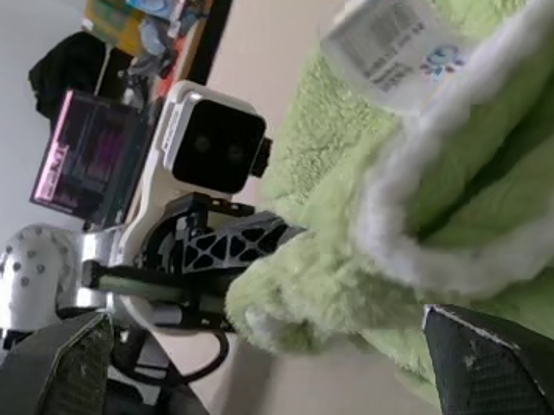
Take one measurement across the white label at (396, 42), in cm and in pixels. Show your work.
Real size ≈ 3.0 cm
Endpoints: (353, 86), (432, 7)
Size in pixels = sqrt((432 - 353)^2 + (86 - 7)^2) = 112 px
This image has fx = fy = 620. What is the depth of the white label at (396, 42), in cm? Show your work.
Depth = focal length * real size / size in pixels = 620 * 3.0 / 112 = 16.6 cm
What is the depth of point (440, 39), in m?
0.164
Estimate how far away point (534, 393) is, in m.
0.070
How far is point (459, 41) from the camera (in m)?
0.160
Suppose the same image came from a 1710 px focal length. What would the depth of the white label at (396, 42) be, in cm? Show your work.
Depth = focal length * real size / size in pixels = 1710 * 3.0 / 112 = 45.8 cm
